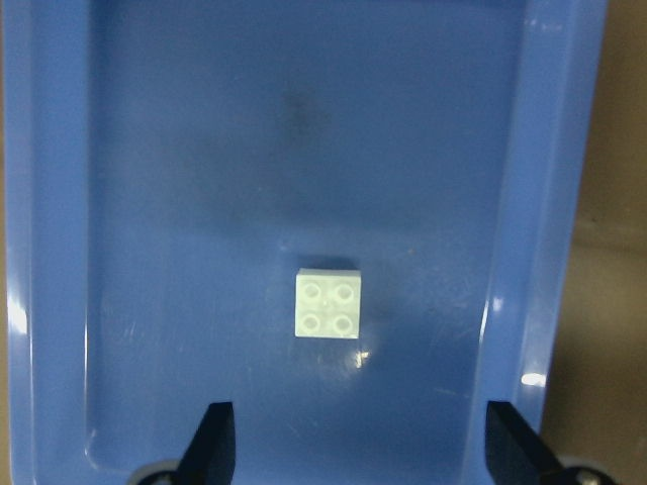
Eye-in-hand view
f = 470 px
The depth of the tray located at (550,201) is 8.2 inches.
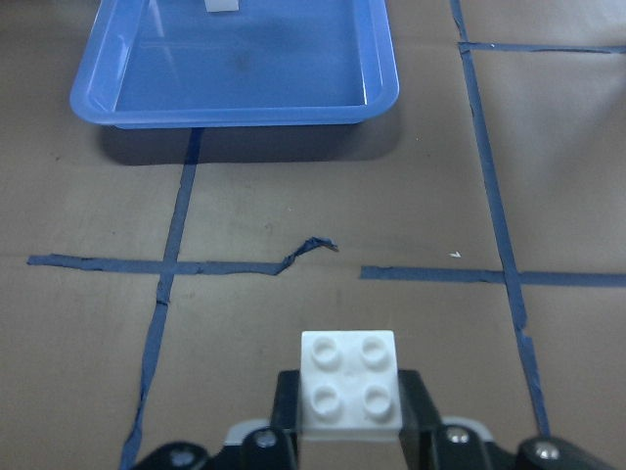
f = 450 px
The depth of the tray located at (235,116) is 13.8 inches.
